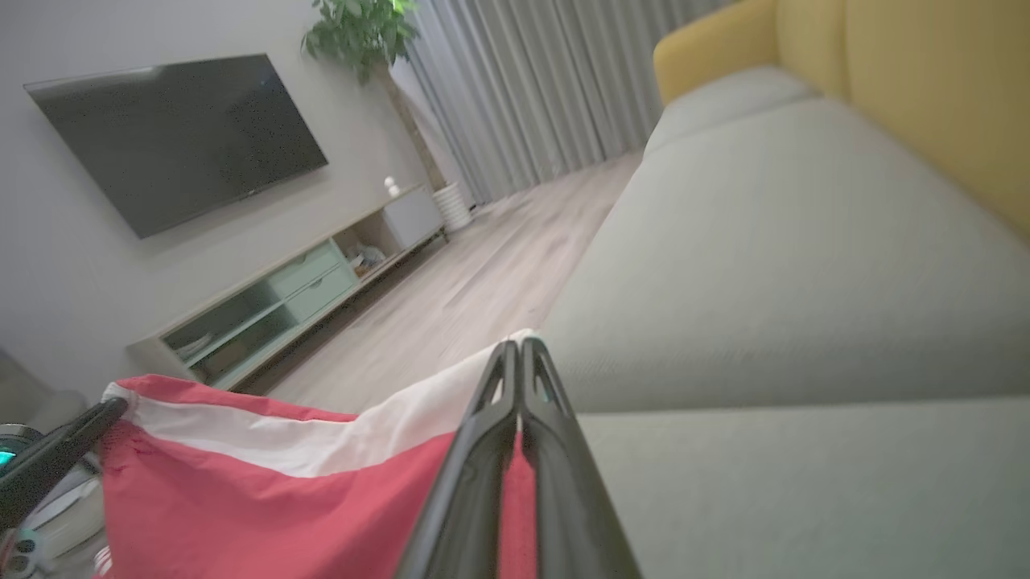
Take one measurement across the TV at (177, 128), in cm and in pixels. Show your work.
Real size ~ 74.0 cm
Edge pixels: (152, 67), (210, 210)
Size in the image = sqrt((210 - 152)**2 + (210 - 67)**2) = 154 px
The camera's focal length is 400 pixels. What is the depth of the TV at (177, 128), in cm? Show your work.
Distance = focal length * real size / size in the image = 400 * 74.0 / 154 = 192.2 cm
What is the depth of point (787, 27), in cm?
162.7
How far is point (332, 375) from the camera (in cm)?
180.3
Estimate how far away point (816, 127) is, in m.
0.812
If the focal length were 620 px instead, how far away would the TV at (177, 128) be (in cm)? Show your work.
Distance = focal length * real size / size in the image = 620 * 74.0 / 154 = 297.9 cm
